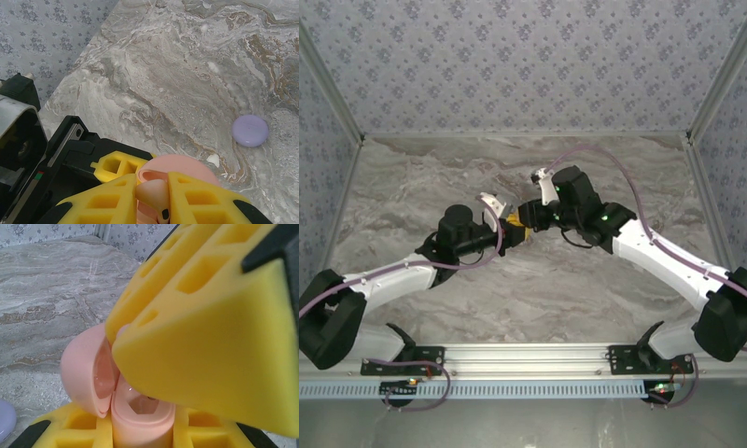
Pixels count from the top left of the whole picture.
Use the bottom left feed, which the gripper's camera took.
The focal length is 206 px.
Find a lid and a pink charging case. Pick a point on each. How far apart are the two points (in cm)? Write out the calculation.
Lid: at (86, 374), depth ~ 5.5 cm
Pink charging case: at (137, 419), depth ~ 5.8 cm
Difference across the image ~ 1.9 cm
Depth difference = 5.8 - 5.5 = 0.3 cm
Straight-line distance = sqrt(difference across the image**2 + depth difference**2) = sqrt(1.9**2 + 0.3**2) = 1.9 cm
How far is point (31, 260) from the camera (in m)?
0.48
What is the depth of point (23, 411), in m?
0.24
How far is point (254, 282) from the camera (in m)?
0.03
